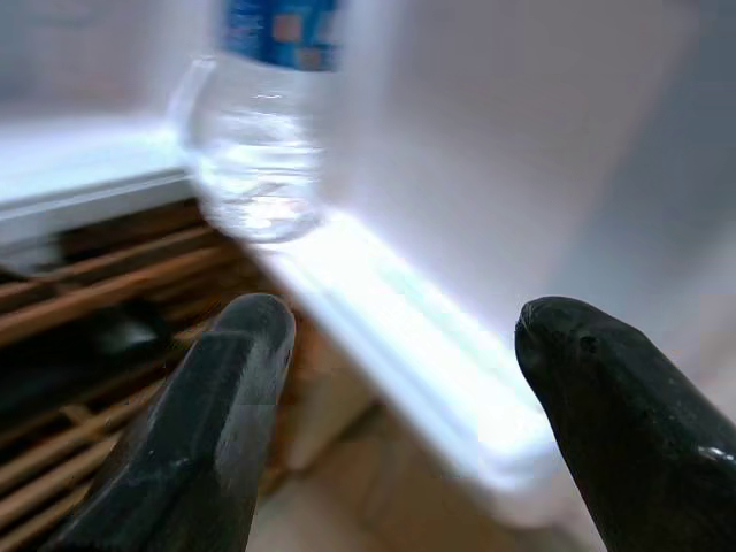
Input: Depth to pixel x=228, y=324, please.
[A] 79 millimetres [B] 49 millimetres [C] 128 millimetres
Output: [A]
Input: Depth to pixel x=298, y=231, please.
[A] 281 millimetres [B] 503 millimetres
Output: [A]
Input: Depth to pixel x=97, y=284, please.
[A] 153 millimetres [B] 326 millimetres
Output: [B]
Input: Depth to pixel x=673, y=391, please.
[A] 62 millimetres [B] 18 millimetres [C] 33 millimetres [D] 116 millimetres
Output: [A]
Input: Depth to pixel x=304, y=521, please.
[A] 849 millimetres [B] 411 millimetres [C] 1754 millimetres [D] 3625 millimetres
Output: [A]
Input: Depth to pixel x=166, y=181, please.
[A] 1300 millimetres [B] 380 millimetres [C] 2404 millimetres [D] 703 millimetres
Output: [B]
